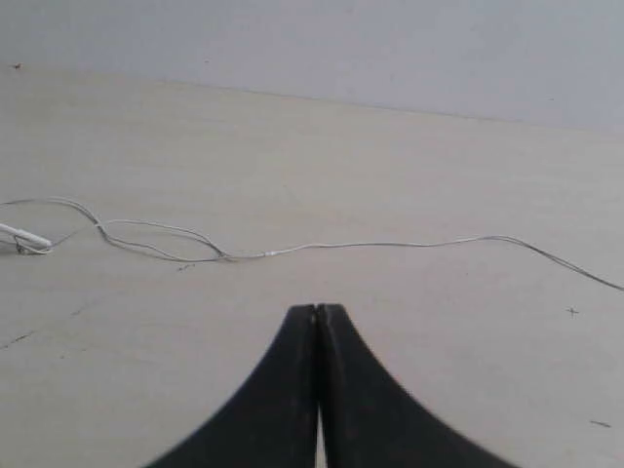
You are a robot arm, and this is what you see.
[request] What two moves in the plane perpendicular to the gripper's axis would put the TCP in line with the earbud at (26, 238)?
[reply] 222 millimetres to the left, 79 millimetres down.
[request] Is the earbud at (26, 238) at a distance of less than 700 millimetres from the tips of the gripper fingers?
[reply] Yes.
